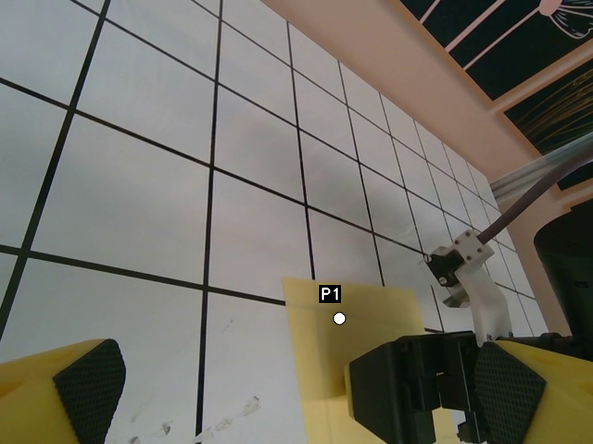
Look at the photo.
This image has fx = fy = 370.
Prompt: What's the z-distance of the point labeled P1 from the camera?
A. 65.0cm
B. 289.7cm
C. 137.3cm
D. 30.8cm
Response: D. 30.8cm

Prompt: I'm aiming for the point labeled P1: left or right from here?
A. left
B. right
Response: B. right

